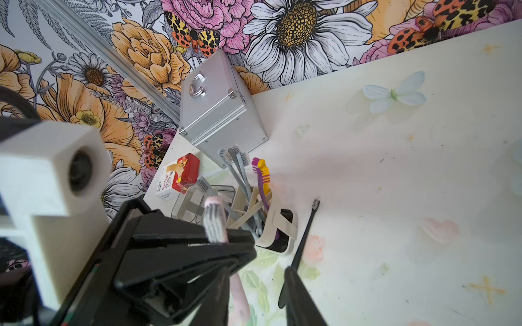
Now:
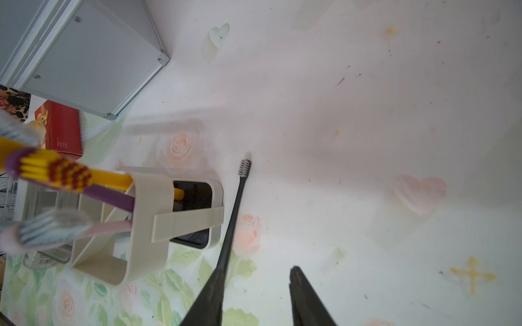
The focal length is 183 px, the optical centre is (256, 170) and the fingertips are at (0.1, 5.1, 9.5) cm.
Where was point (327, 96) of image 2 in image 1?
[372, 168]
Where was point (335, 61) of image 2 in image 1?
[377, 149]
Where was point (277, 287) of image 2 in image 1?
[335, 290]
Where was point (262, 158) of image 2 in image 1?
[327, 200]
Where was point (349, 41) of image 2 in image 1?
[386, 140]
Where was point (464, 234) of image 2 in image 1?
[476, 260]
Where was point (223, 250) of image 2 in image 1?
[295, 258]
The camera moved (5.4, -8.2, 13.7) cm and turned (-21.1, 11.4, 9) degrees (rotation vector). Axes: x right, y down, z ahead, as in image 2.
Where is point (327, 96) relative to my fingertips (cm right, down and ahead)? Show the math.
Match in image 1: (372, 168)
Lens distortion: small, but non-square pixels can throw off triangulation
Depth ~ 20.1 cm
Right of the camera ~ 7.9 cm
Down from the camera ~ -7.6 cm
Offset = (right, down, depth) - fingertips = (7.9, -7.6, 20.1) - (0.1, 5.1, 9.5) = (7.8, -12.7, 10.6) cm
Between the fingers? no
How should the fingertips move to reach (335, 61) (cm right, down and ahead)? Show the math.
Match in image 1: (377, 149)
Lens distortion: small
Corrected for the turn = (377, 149) rotated by (21.1, -11.4, -9) degrees = (332, 63)
Shift in x = 332 - 335 = -3 px, too small to triangulate
Depth ~ 20.2 cm
Right of the camera ~ 8.7 cm
Down from the camera ~ -11.2 cm
Offset = (right, down, depth) - fingertips = (8.7, -11.2, 20.2) - (0.1, 5.1, 9.5) = (8.6, -16.3, 10.7) cm
Between the fingers? no
